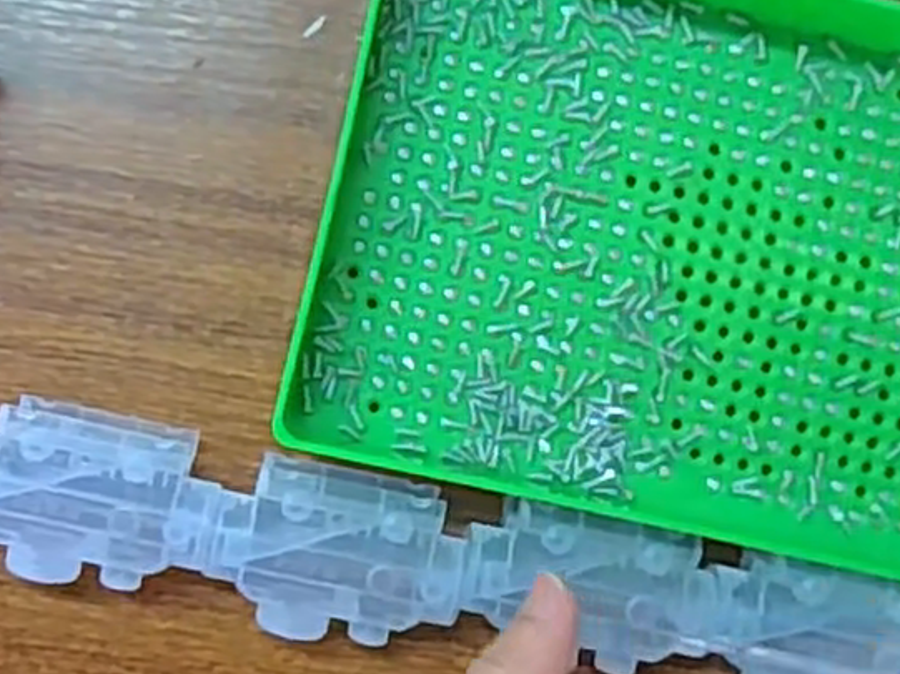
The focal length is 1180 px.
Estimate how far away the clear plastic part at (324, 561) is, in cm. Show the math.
Edges: (216, 551), (464, 551)
Actual size ≈ 6.9 cm
Size in the image = 464 − 216 = 248 px
Distance from the camera = focal length × actual size ÷ size in the image = 1180 × 6.9 ÷ 248 = 32.8 cm
